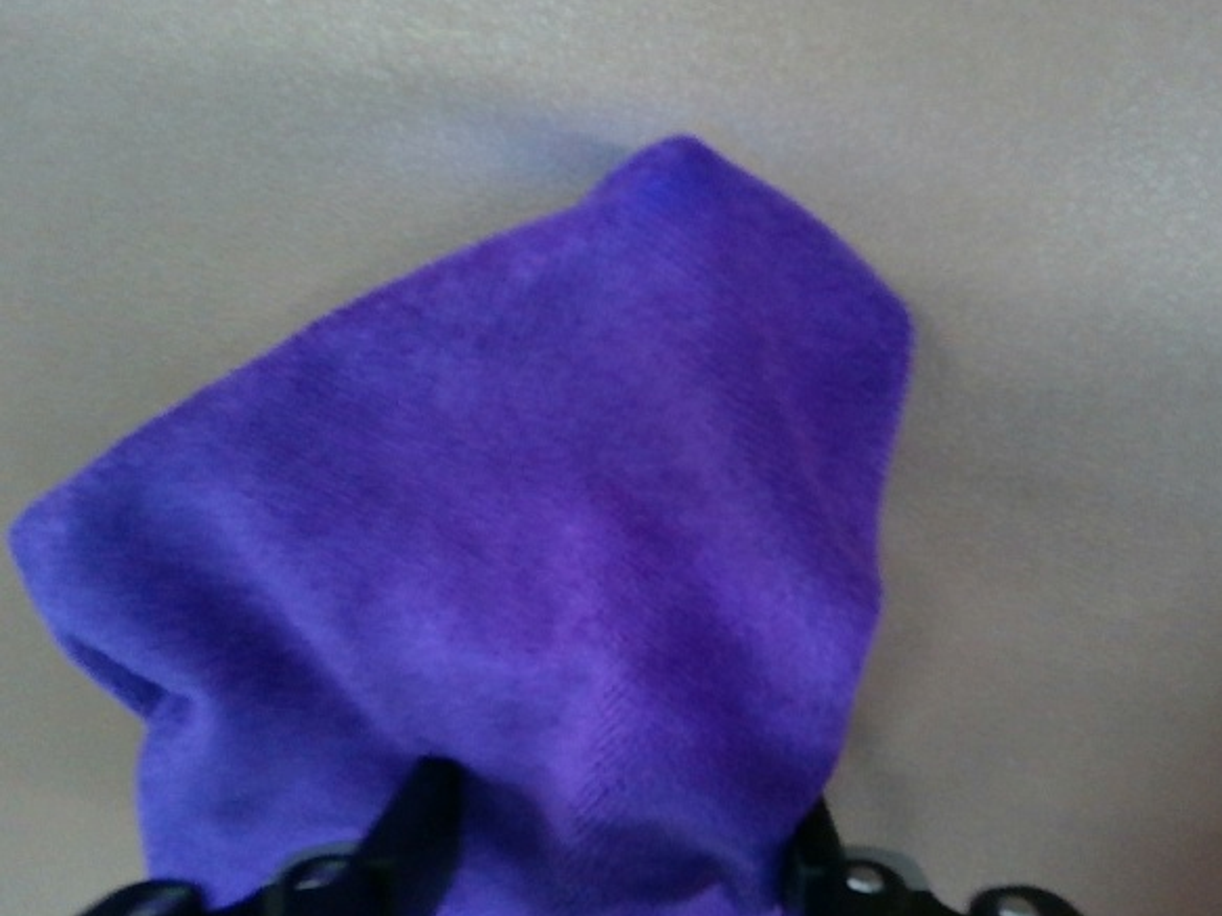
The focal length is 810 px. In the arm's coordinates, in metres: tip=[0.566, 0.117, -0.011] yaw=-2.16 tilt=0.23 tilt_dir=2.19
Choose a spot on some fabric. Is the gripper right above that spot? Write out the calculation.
Fabric: pixel (527, 562)
Going straight down, the gripper lands at: (622, 797)
Offset right in the image ≈ -0.008 m
Offset up in the image ≈ 0.064 m
Image right, in the arm's axes = (cos(yaw), sin(yaw)) = (cos(-2.16), sin(-2.16)) = (-0.556, -0.831)
Image up, in the arm's axes = (-sin(yaw), cos(yaw)) = (0.831, -0.556)
Move = offset right × image right + offset up × image up = -0.008 × (-0.556, -0.831) + 0.064 × (0.831, -0.556) = (0.058, -0.029) m
New position = tip + move = (0.566, 0.117) + (0.058, -0.029) = (0.624, 0.088) m
Distance to move = √(0.058² + (-0.029)²) = 0.065 m
Lined up (within 0.02 m)? 0.065 ≥ 0.02, so no
